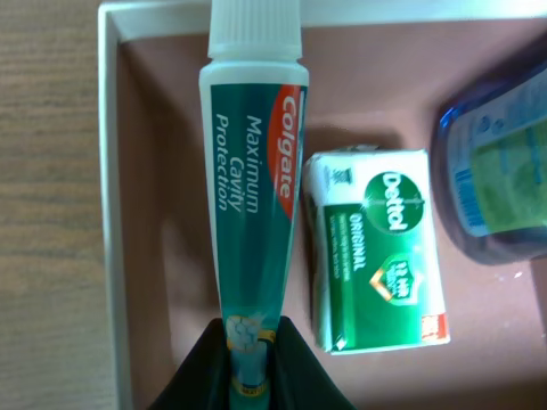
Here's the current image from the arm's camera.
Input: If the goal is to get the green soap pack farther from the photo's vertical midline, should I tap its right or left side?
Output: left
Input: If we keep only the pixel columns to the left of the toothpaste tube's center, is the green soap pack's center kept?
Output: no
Input: In a camera frame with z pointing forward, is the z-offset from the green soap pack to the toothpaste tube positive or negative?
Output: negative
Input: Does `assert z(the toothpaste tube) >= z(the green soap pack)` pass, with z the distance along the camera's optical axis?
Output: no
